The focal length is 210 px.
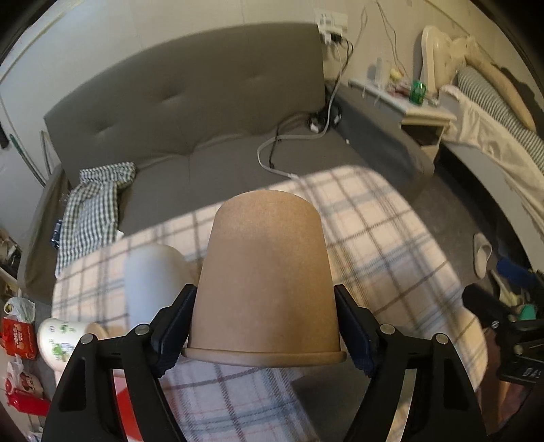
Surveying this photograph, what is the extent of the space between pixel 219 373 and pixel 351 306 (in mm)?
147

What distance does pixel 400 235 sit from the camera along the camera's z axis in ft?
0.743

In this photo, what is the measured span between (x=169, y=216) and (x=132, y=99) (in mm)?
464

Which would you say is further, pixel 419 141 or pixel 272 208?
pixel 419 141

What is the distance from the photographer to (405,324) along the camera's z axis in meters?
0.167

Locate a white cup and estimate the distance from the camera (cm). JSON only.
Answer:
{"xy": [153, 286], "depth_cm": 14.4}

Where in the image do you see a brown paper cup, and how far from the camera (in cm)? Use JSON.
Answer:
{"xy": [265, 282], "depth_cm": 8.1}

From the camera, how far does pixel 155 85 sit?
1.665ft

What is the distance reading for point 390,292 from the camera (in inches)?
7.45

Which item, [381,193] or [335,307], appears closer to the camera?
[335,307]

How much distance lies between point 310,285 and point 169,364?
6.8 centimetres

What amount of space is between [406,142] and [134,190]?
0.884m

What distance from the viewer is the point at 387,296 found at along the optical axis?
187 millimetres

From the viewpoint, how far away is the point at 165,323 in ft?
0.239

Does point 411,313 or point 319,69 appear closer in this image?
point 411,313

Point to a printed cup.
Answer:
[61,340]

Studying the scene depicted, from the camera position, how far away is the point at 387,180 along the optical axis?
55.8 centimetres

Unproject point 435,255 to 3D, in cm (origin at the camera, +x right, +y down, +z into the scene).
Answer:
(22.3, 2.9, 20.4)

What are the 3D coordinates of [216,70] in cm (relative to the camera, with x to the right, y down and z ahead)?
(-16.3, -54.9, 53.8)

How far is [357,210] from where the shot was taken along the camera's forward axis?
25.3 centimetres
